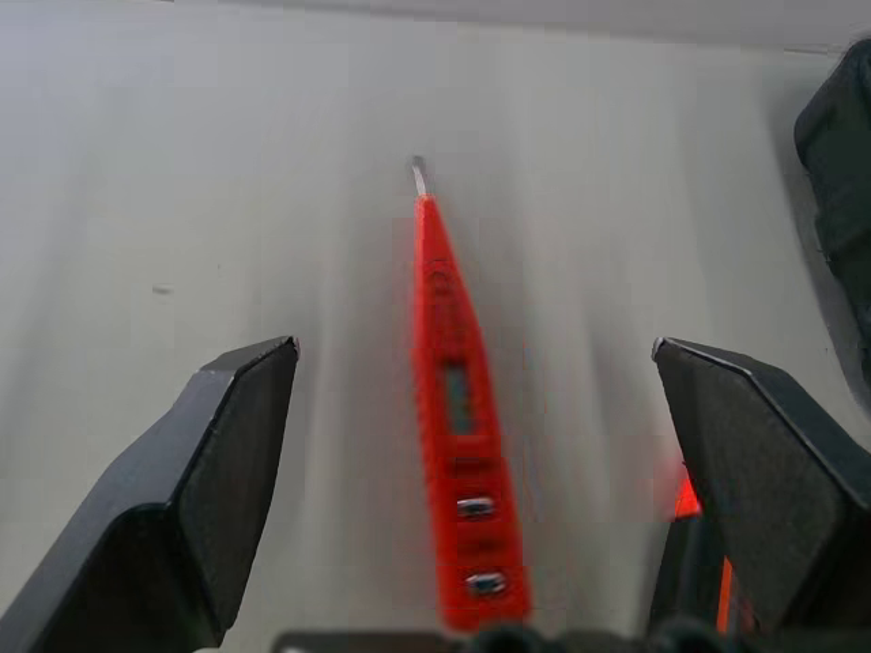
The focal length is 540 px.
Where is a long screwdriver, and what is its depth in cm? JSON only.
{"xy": [482, 574], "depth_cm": 9.9}
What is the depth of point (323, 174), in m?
0.149
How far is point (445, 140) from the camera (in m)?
0.158
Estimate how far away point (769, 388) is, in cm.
7.2
